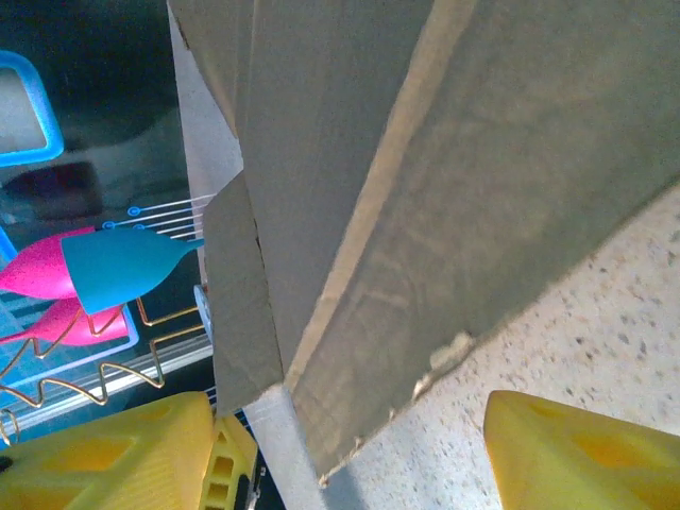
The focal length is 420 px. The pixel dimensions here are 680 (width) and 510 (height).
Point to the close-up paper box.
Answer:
(478, 159)

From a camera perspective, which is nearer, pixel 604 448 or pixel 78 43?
pixel 604 448

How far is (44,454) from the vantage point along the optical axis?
66 mm

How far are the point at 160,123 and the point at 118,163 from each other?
0.08 m

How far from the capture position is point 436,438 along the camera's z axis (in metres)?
0.23

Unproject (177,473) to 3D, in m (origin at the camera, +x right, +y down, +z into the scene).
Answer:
(-0.030, 0.040, 0.076)

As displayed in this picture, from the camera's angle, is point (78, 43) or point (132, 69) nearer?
point (78, 43)

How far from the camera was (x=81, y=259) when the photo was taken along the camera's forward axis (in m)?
0.40

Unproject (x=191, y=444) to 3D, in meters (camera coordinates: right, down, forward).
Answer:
(-0.030, 0.037, 0.083)

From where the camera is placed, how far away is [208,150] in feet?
1.56

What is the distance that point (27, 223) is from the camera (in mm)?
554

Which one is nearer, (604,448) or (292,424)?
(604,448)

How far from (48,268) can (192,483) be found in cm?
50.3

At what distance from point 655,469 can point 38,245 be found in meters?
0.59

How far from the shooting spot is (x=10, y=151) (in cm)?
48.1

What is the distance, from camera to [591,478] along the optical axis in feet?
0.19

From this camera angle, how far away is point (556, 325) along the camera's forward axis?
0.14 metres

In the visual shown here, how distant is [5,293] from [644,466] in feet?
2.57
